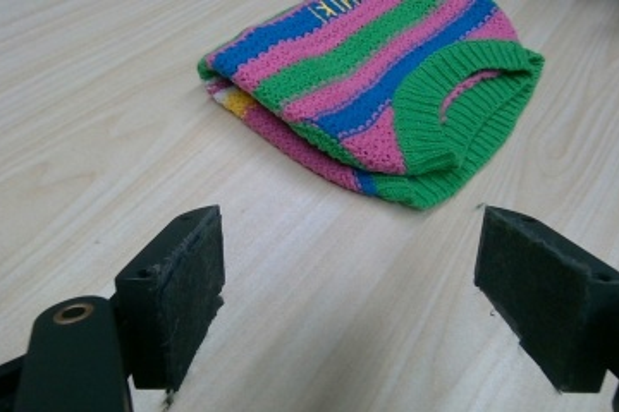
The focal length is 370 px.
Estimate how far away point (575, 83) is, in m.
0.222
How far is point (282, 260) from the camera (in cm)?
15.3
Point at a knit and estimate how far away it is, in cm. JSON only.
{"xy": [382, 86], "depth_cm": 18.6}
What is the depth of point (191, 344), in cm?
7.9
